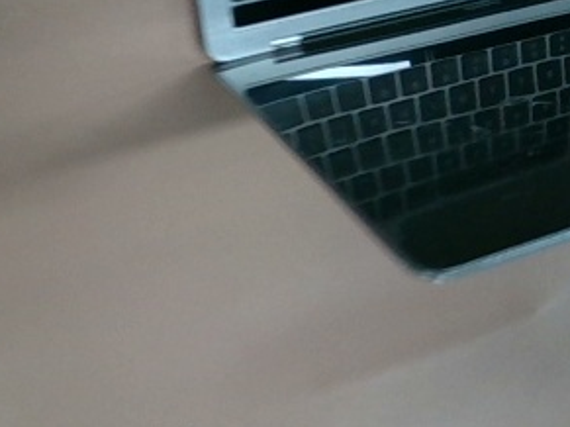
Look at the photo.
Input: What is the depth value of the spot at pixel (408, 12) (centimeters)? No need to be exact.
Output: about 40 centimeters
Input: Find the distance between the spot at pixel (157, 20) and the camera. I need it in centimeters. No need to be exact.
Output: about 35 centimeters
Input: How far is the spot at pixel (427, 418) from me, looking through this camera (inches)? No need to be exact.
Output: about 24 inches
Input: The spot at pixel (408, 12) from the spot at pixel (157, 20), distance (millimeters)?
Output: about 133 millimeters
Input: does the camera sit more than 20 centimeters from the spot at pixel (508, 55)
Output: yep
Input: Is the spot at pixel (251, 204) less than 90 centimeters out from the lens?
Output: yep
